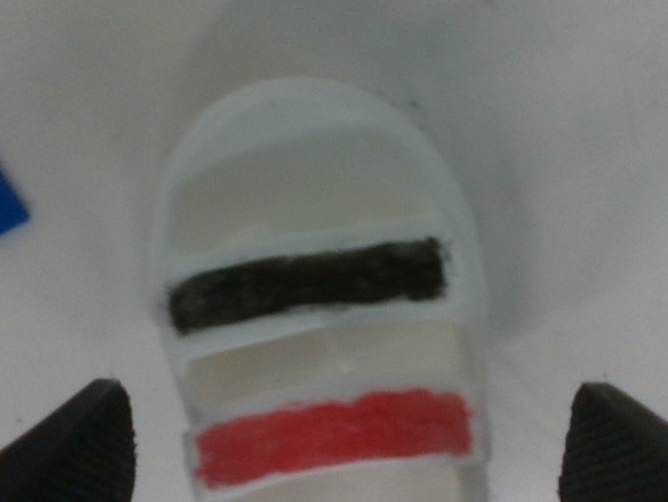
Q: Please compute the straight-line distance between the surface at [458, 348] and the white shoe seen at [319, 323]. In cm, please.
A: 2.3
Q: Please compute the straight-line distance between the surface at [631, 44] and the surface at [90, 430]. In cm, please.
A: 11.0
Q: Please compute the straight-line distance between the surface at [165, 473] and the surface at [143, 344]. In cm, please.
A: 3.0
